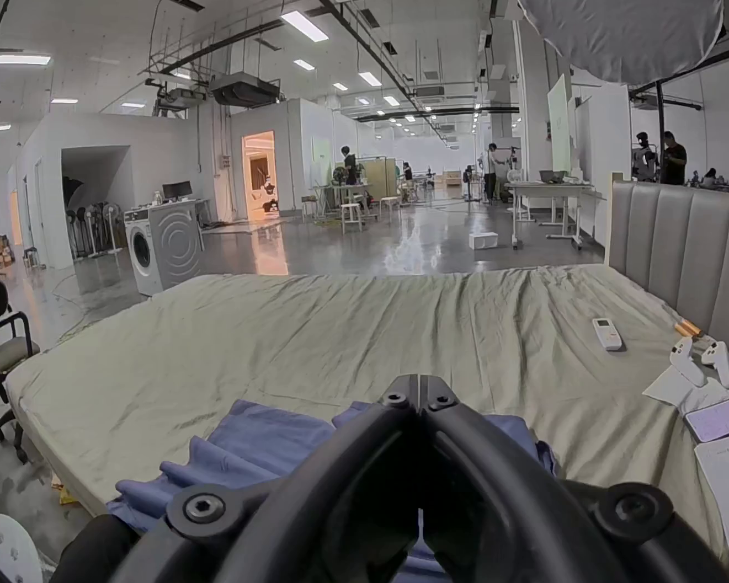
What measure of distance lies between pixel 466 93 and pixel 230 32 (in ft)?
20.91

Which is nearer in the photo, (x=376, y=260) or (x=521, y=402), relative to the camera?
(x=521, y=402)

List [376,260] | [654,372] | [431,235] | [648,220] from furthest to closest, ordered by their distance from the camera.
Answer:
[431,235], [376,260], [648,220], [654,372]

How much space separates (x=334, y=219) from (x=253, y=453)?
20.302 ft

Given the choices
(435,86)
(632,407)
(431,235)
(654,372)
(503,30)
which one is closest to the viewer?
(632,407)

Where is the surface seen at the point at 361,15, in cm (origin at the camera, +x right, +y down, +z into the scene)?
(-38.9, -653.2, 553.8)

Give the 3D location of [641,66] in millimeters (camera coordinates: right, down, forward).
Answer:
(1036, -841, 637)

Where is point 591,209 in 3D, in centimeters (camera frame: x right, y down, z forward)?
(261.3, -88.7, 286.9)

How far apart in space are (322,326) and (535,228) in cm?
428.4

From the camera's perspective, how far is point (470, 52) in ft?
20.47

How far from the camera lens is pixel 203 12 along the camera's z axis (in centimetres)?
458.8

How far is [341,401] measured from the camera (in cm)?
57.5

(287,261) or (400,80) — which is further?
(400,80)

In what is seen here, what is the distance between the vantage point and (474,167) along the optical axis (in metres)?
6.84

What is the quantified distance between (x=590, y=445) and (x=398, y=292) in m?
0.79

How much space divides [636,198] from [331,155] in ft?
26.07

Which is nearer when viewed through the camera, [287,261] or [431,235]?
[287,261]

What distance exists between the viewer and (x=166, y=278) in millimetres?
2578

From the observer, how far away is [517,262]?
273.5 cm

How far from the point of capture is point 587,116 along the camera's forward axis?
2.67 metres

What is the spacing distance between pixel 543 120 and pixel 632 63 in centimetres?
515.2

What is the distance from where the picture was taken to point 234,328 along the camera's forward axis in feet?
2.98

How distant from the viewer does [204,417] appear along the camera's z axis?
0.54m
